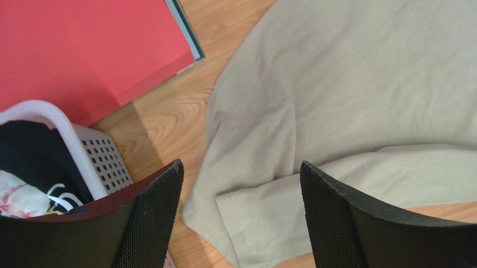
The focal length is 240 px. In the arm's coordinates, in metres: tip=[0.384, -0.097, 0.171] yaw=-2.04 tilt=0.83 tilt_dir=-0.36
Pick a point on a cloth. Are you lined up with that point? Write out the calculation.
Cloth: pixel (347, 83)
Where the gripper would land if it went straight down: (257, 144)
Gap right in the picture ≈ 0.107 m
Gap up in the picture ≈ 0.076 m
Picture right, in the arm's axes = (cos(yaw), sin(yaw)) = (cos(-2.04), sin(-2.04)) = (-0.452, -0.892)
Picture up, in the arm's axes = (-sin(yaw), cos(yaw)) = (0.892, -0.452)
Move = gap right * picture right + gap up * picture up = 0.107 * (-0.452, -0.892) + 0.076 * (0.892, -0.452) = (0.019, -0.130) m
New position = tip + move = (0.384, -0.097) + (0.019, -0.130) = (0.403, -0.227) m
Distance to move = sqrt(0.019^2 + (-0.130)^2) = 0.131 m
Lined up (within 0.02 m)? 0.131 >= 0.02, so no
